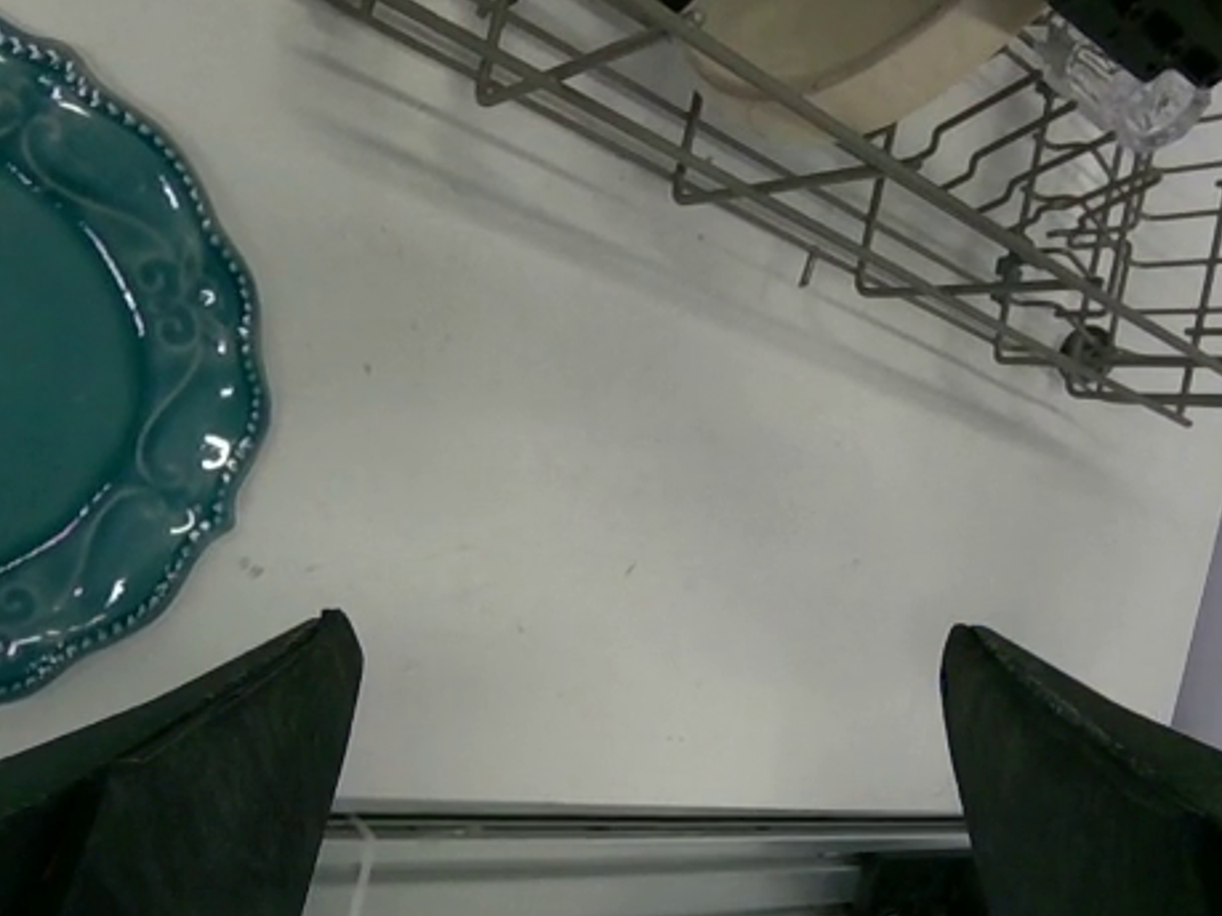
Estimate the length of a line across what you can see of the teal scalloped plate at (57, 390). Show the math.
Actual size ≈ 18.6 cm
Edges: (53, 43), (53, 675)
Apparent size = 675 - 43 = 632 px
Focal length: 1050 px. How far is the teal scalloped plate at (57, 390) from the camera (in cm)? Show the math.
Depth = focal length × actual size / apparent size = 1050 × 18.6 / 632 = 30.9 cm
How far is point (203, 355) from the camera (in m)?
0.334
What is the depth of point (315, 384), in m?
0.373
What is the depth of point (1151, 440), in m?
0.728
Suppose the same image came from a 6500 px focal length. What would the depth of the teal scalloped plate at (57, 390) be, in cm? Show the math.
Depth = focal length × actual size / apparent size = 6500 × 18.6 / 632 = 191.3 cm
